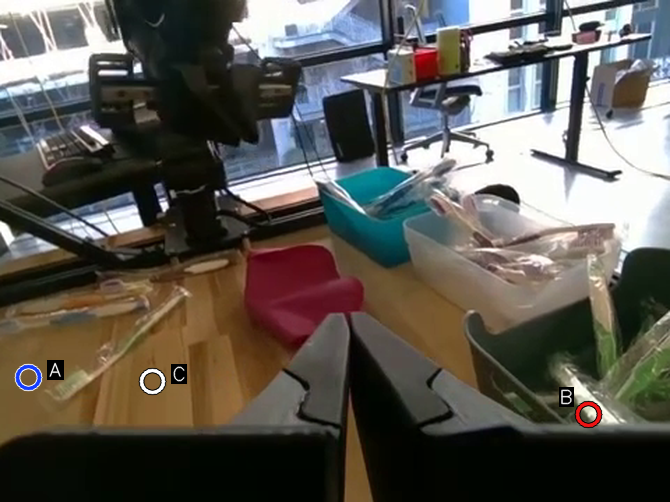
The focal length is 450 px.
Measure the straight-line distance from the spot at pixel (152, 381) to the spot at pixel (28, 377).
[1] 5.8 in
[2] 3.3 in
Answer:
[1]
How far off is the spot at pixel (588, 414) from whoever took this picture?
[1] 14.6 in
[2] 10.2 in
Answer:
[2]
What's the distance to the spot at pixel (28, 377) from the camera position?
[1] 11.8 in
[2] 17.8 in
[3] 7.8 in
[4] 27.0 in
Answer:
[2]
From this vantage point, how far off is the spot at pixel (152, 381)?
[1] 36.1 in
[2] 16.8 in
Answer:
[2]
